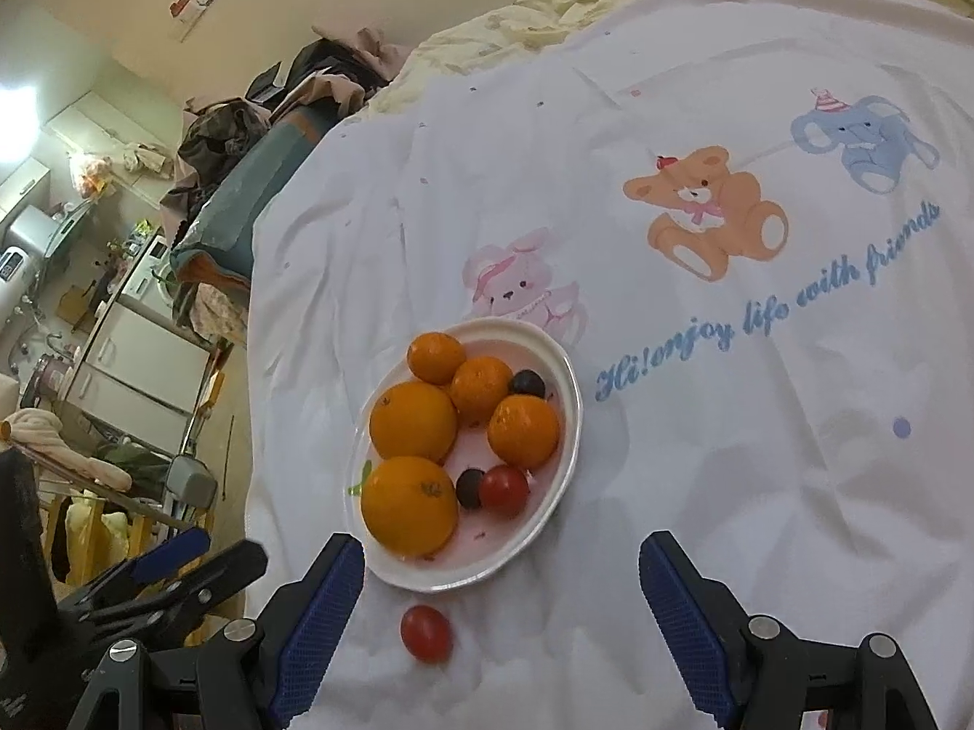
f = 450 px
Return the name of the smaller real object: the red tomato near <428, 635> or the orange near <408, 495>.

the red tomato

In the image, to move the orange near <408, 495> to the red tomato near <428, 635>, is the direction down or up?

down

What 3D move in camera directions (left/right, up/down, forward/back) takes the white plate near <484, 543> to the position of the orange near <408, 495>? Report lengths in cm.

4.5 cm to the left, then 3.1 cm up, then 0.9 cm back

